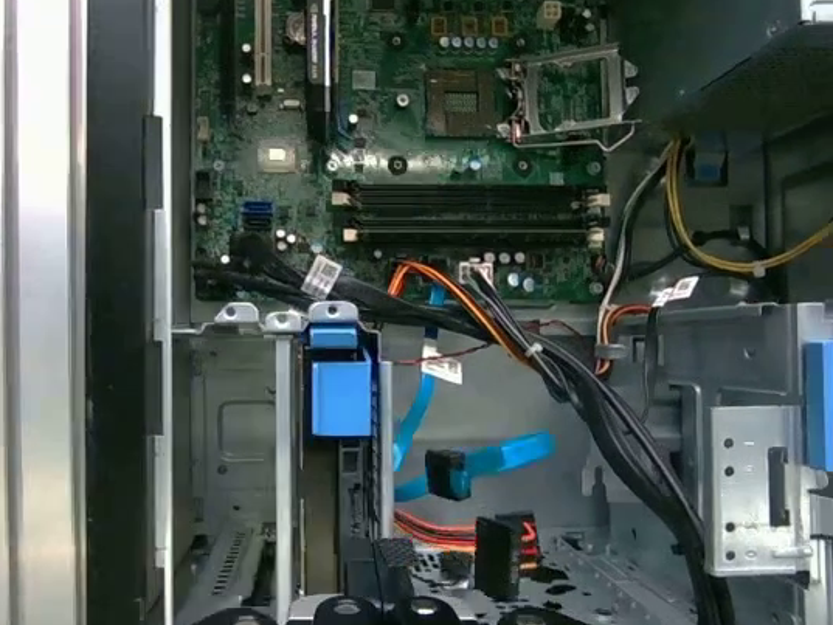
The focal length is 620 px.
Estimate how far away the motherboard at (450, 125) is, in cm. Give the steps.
Real size ≈ 24.2 cm
Endpoints: (195, 123), (608, 127)
Size in the image = √((608 - 195)² + (127 - 123)²) = 413 px
Distance = focal length · real size / size in the image = 620 · 24.2 / 413 = 36.3 cm
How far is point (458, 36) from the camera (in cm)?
36.8
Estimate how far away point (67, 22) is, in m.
0.380
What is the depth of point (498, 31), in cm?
36.9
